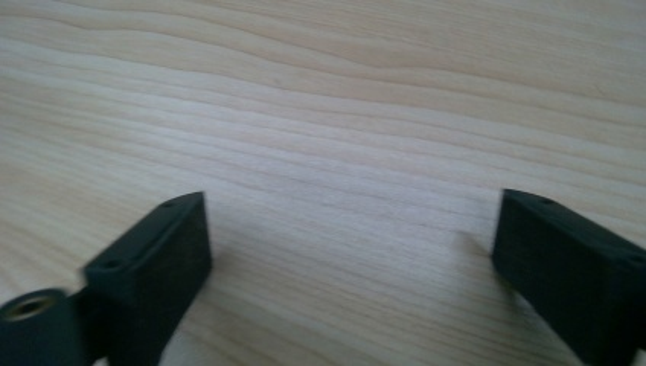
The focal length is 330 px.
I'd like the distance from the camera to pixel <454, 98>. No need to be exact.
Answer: 13 centimetres
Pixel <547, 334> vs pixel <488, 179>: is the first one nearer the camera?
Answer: yes
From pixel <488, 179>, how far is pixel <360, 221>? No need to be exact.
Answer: 5 centimetres
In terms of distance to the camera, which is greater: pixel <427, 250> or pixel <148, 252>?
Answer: pixel <427, 250>
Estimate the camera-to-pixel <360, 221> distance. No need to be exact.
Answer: 11 centimetres
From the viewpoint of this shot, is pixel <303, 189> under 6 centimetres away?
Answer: no
